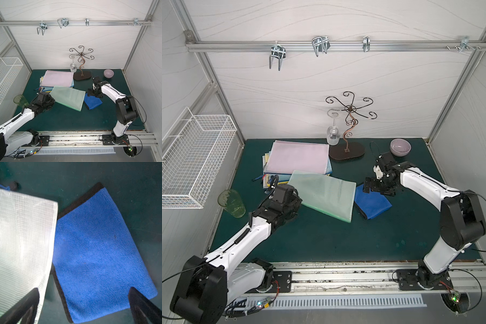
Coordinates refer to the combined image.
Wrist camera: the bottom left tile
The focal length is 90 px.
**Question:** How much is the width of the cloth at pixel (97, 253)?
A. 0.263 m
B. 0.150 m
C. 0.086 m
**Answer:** B

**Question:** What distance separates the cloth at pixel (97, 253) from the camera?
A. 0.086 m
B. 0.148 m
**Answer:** B

